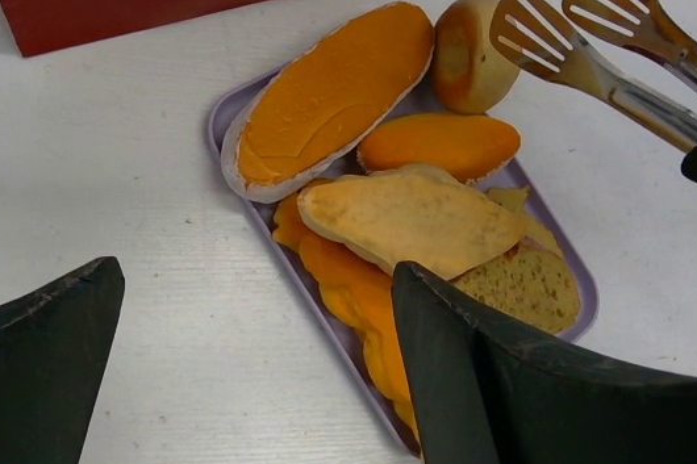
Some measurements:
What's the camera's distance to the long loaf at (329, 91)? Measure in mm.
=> 359 mm
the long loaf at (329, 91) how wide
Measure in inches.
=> 2.8 in
